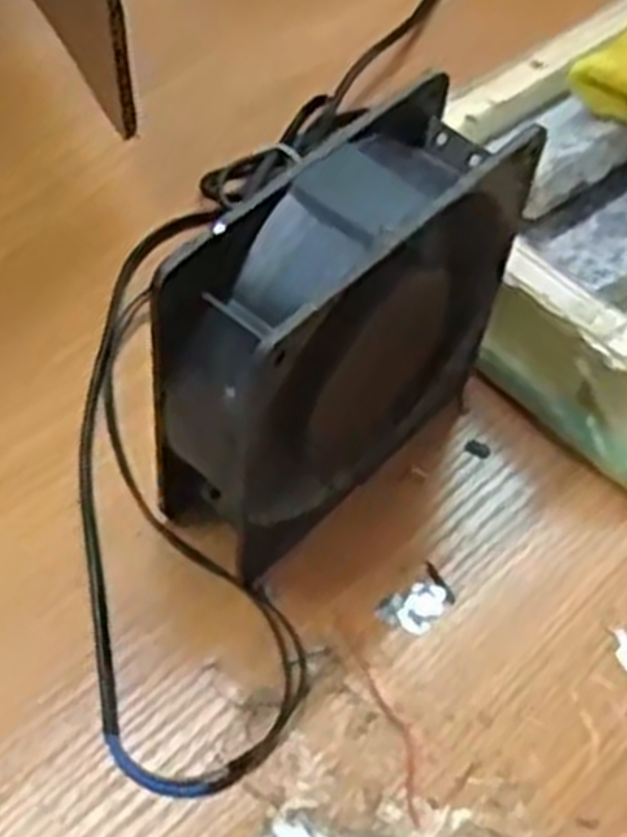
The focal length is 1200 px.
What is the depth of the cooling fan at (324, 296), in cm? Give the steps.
Edge pixels: (157, 486), (540, 135)
Real span ≈ 15.7 cm
Span in pixels = √((540 − 157)² + (486 − 135)²) = 520 px
Distance = focal length × real span ÷ span in pixels = 1200 × 15.7 ÷ 520 = 36.2 cm
